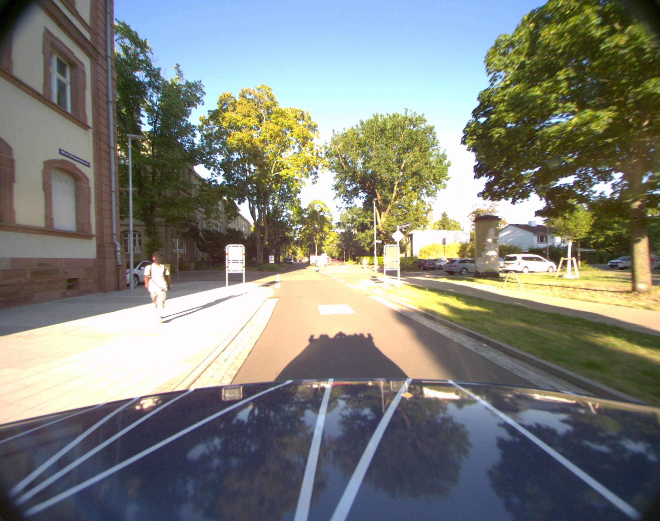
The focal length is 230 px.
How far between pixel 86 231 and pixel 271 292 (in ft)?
25.5

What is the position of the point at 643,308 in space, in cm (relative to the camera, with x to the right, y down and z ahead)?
(871, 127, 647)

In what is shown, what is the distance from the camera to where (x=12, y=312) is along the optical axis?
669cm

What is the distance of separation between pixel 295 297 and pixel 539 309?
8601mm

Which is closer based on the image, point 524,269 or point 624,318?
point 624,318

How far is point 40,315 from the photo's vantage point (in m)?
6.59

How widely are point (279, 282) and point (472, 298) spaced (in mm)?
12157

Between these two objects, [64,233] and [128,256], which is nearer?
[64,233]

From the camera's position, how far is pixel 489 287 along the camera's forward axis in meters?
11.8

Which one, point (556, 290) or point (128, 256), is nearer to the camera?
point (556, 290)

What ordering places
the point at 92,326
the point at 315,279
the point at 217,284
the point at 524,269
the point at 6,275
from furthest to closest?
the point at 524,269 → the point at 315,279 → the point at 217,284 → the point at 6,275 → the point at 92,326

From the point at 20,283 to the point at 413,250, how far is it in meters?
41.4

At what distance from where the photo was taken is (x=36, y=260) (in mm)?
7393

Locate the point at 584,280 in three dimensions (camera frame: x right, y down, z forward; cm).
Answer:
(1532, 107, 1403)

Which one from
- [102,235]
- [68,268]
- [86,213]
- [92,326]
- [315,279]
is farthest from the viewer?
[315,279]

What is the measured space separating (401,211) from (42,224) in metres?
34.8

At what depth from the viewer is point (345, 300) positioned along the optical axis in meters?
9.75

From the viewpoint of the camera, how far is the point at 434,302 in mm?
8526

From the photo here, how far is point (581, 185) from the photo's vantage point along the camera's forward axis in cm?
982

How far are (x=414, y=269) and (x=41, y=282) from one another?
1121 inches

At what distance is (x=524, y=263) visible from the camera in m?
21.2

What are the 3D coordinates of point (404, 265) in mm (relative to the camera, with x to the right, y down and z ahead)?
(9321, 365, 29345)

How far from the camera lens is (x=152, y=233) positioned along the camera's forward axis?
24276 millimetres
